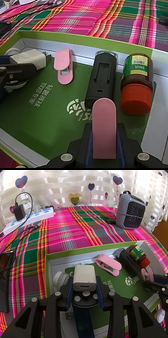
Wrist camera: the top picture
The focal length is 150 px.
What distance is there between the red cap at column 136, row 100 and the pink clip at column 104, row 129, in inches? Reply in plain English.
1.4 inches

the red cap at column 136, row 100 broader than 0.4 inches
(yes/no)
Yes.

